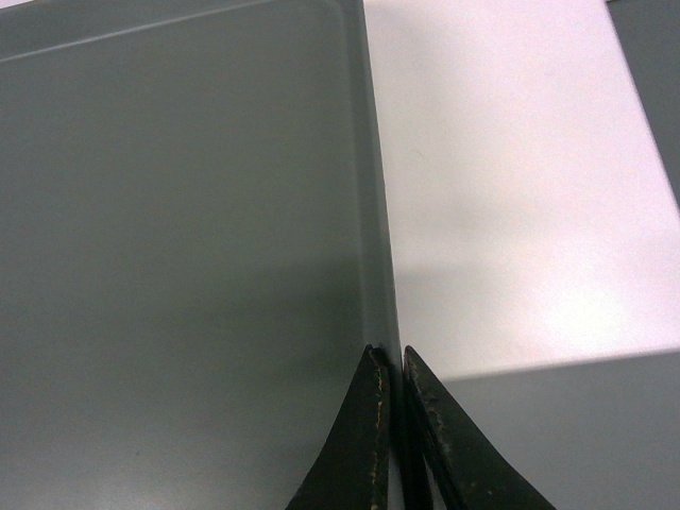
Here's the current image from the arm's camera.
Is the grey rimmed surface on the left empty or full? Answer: Empty
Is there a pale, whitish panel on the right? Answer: Yes, there is a pale, whitish panel on the right.
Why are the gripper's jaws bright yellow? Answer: The gripper's jaws aren't yellow; they are black.
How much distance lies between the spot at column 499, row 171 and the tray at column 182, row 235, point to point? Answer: 13.3cm.
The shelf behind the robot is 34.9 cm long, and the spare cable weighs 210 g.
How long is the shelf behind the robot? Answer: The shelf behind the robot is 34.9 cm long.
